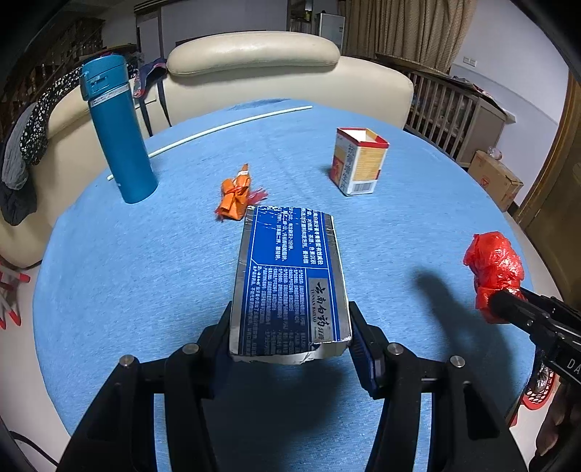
Is distance camera to the point at column 219, row 354 smaller than 17 cm?
A) Yes B) No
Answer: A
The point at column 367, row 134: more than 50 cm from the lens or not?
A) No B) Yes
Answer: A
By what amount is the point at column 158, row 101 deeper than the point at column 154, row 389?
A) 20.0 cm B) 28.3 cm C) 56.4 cm D) 40.0 cm
Answer: D
